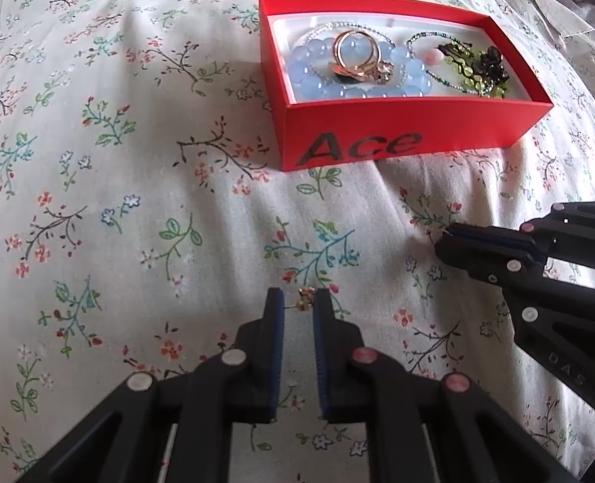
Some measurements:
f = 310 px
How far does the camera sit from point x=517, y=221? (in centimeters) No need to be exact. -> 16 cm.
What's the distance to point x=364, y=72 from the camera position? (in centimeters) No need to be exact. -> 14 cm.
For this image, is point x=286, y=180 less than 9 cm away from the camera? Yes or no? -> No.
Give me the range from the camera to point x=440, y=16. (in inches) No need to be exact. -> 6 in.
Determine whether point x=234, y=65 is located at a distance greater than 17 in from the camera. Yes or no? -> No.
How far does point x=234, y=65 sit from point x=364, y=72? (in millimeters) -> 92 mm.
